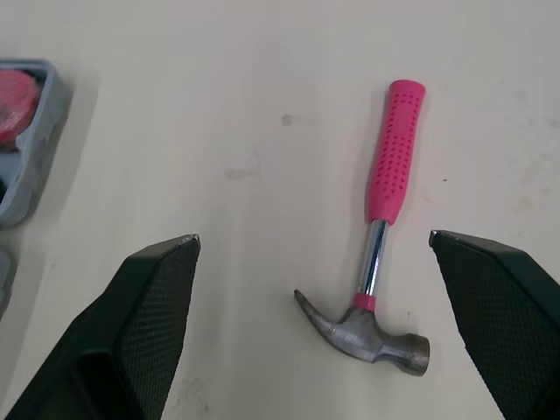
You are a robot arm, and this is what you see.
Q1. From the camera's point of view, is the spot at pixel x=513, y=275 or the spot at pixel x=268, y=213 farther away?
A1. The spot at pixel x=268, y=213, it's more distant.

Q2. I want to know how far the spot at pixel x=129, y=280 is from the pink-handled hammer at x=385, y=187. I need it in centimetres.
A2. They're about 17.7cm apart.

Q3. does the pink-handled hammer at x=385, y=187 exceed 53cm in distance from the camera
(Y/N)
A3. N

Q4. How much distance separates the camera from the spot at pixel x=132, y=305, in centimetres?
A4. 6.2cm.

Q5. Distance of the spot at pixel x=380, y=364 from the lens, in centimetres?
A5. Looks like 18.7cm.

